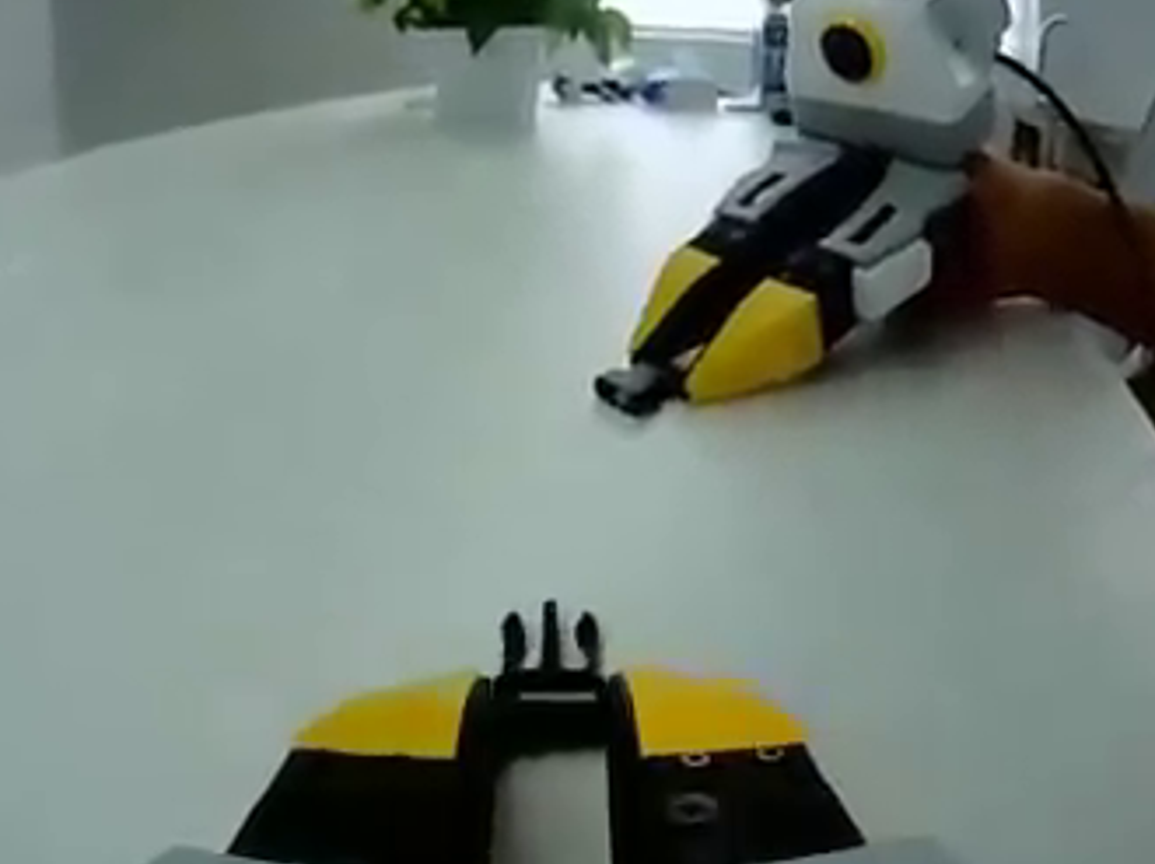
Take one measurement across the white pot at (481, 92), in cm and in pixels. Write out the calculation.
Real size ≈ 14.0 cm
Edges: (428, 80), (540, 80)
Size in pixels = 540 - 428 = 112 px
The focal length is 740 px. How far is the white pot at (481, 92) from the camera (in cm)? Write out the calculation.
Depth = focal length · real size / size in pixels = 740 · 14.0 / 112 = 92.5 cm
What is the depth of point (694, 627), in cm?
14.7
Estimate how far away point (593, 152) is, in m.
0.714
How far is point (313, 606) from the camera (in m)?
0.152
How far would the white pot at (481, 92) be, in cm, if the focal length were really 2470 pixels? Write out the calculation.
Depth = focal length · real size / size in pixels = 2470 · 14.0 / 112 = 308.8 cm
